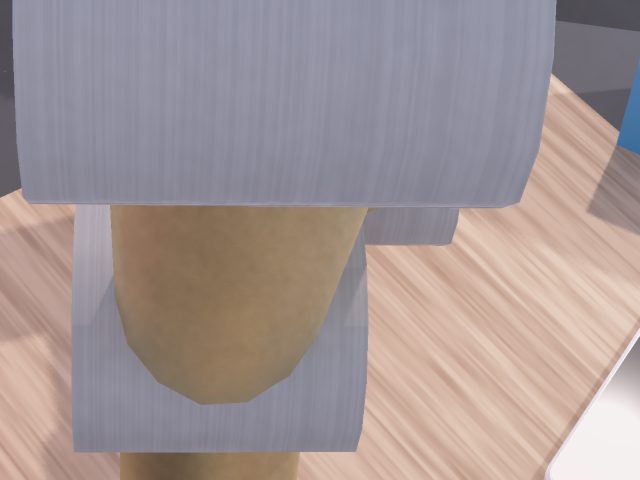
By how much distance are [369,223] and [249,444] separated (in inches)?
5.40

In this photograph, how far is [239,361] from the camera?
0.43 metres

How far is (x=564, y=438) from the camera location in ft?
2.38

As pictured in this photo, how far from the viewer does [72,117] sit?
0.858ft

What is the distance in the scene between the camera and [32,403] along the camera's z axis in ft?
2.35

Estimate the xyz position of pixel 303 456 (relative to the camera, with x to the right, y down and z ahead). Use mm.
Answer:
(-6, 83, 710)

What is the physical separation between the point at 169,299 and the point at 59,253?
38.9cm

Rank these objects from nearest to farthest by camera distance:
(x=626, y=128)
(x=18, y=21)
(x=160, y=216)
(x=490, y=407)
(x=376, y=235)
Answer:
(x=18, y=21)
(x=160, y=216)
(x=376, y=235)
(x=490, y=407)
(x=626, y=128)

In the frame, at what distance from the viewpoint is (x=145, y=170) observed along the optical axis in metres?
0.27

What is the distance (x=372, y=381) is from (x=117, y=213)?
1.213ft

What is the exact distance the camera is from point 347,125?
266mm

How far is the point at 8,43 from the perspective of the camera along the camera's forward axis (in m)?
0.85

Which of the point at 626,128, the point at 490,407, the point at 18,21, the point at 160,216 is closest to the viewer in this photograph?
the point at 18,21

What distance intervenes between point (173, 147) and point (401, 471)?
458 millimetres

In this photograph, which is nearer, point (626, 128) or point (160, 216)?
point (160, 216)

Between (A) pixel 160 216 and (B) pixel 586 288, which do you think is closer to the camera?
(A) pixel 160 216

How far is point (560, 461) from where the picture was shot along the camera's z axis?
2.323 ft

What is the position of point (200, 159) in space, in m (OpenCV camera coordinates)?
(-0.017, -0.012, 0.269)

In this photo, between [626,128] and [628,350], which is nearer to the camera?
[628,350]

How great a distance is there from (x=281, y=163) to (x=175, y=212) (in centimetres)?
6.1

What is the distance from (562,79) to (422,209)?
0.914 ft

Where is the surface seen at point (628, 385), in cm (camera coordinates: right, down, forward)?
(12.3, 5.8, 73.5)

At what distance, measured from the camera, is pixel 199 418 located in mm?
480
